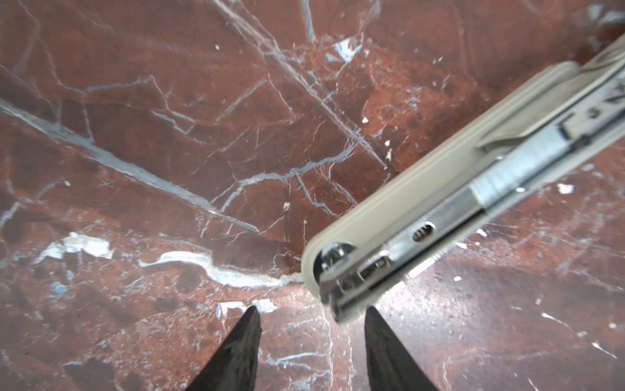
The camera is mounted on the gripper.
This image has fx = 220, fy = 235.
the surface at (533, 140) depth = 81 mm
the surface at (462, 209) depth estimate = 86 mm
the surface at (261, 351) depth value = 133 mm
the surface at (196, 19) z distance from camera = 112 mm
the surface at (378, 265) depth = 87 mm
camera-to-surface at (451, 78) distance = 105 mm
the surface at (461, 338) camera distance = 121 mm
